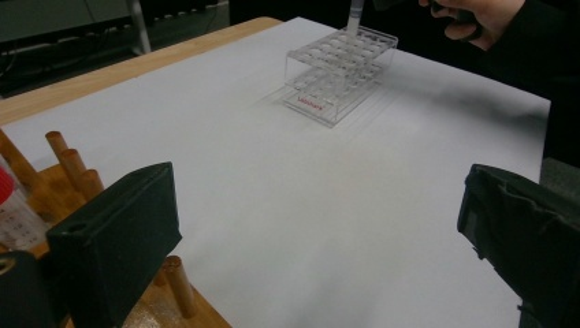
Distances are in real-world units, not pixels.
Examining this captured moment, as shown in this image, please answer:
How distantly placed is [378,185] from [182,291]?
0.213 m

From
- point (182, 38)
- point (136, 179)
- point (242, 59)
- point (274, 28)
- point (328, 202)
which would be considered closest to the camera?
point (136, 179)

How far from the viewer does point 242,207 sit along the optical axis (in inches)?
10.71

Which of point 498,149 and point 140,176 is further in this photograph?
point 498,149

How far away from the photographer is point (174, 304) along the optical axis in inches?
7.51

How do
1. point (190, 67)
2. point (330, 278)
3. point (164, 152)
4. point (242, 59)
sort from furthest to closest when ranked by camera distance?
point (242, 59), point (190, 67), point (164, 152), point (330, 278)

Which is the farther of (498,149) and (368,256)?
(498,149)

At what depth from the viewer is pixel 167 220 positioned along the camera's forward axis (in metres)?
0.082

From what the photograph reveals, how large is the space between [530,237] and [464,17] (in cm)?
40.5

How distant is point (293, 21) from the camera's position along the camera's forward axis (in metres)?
0.645

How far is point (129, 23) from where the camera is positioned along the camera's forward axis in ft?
6.591

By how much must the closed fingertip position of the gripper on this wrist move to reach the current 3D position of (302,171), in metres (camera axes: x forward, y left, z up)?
(0.199, -0.004, 0.000)

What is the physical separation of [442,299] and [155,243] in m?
0.223

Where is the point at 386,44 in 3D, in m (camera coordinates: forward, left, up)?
(0.401, -0.131, 0.163)

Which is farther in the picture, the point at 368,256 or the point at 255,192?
the point at 255,192

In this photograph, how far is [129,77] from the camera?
0.459 meters

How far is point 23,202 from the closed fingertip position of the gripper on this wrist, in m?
0.128

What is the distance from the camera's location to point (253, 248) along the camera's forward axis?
24.2 cm

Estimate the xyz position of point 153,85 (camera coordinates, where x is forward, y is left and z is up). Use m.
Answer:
(0.410, 0.188, 0.110)

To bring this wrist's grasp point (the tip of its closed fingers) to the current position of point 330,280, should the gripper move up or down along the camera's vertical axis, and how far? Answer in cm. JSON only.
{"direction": "down", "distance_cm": 8.1}

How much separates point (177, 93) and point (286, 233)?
0.259 metres

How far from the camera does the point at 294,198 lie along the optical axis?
284mm

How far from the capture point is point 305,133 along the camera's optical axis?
14.17 inches

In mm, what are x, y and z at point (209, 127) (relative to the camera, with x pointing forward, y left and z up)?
(353, 95, 44)

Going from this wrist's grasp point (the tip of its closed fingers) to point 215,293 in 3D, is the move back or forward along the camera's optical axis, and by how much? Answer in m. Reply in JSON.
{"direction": "forward", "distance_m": 0.099}

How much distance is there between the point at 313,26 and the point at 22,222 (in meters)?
0.613

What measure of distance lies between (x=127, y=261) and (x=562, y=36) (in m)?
0.462
